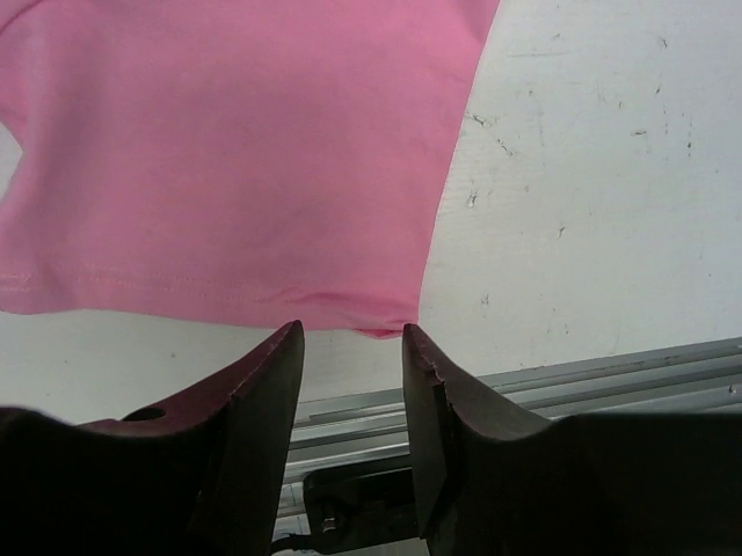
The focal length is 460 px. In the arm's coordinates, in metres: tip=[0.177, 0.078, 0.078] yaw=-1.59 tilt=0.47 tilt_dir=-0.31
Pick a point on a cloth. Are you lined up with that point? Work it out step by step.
Cloth: at (235, 161)
Going straight down, the gripper lands at: (337, 259)
Offset right in the image ≈ -0.040 m
Offset up in the image ≈ 0.045 m
Image right, in the arm's axes = (cos(yaw), sin(yaw)) = (cos(-1.59), sin(-1.59)) = (-0.019, -1.000)
Image up, in the arm's axes = (-sin(yaw), cos(yaw)) = (1.000, -0.019)
Move = offset right · image right + offset up · image up = -0.040 · (-0.019, -1.000) + 0.045 · (1.000, -0.019) = (0.046, 0.039) m
Target = tip + move = (0.177, 0.078) + (0.046, 0.039) = (0.223, 0.117) m
Length of the move = √(0.046² + 0.039²) = 0.060 m
Lined up (within 0.02 m)? 0.060 ≥ 0.02, so no
